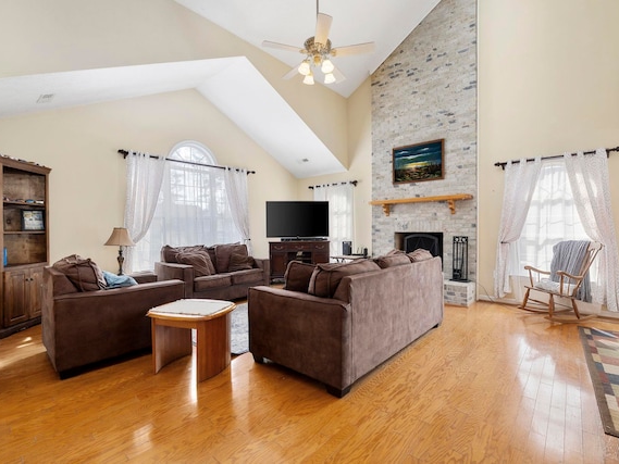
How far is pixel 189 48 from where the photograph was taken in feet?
13.6

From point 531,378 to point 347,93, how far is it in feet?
20.8

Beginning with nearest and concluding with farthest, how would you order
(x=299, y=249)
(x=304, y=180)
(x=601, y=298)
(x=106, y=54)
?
(x=106, y=54) < (x=601, y=298) < (x=299, y=249) < (x=304, y=180)

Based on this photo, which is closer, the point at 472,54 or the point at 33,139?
the point at 33,139

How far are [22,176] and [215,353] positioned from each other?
367 cm

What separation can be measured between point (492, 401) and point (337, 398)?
3.67 feet

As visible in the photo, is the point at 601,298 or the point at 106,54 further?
the point at 601,298

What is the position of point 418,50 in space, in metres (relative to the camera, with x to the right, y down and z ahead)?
(2.10, -3.49, 5.86)

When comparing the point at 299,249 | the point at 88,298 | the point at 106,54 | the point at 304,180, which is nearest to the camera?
the point at 88,298

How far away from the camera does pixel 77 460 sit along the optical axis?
1.68m

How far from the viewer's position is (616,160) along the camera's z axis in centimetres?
397

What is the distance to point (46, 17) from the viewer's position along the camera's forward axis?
9.52 feet

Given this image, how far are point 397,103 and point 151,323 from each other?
578cm

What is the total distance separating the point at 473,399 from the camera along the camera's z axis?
7.30ft

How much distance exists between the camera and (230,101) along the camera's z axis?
5927mm

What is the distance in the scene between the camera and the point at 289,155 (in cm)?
715

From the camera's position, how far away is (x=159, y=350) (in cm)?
275

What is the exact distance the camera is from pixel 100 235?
4756mm

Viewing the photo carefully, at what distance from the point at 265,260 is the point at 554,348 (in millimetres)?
4299

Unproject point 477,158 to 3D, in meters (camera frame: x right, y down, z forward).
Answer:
(2.87, -1.26, 5.18)

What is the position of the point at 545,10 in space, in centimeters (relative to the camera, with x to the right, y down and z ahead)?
(352, -330, 450)

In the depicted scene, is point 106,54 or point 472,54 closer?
point 106,54

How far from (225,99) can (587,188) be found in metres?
6.00
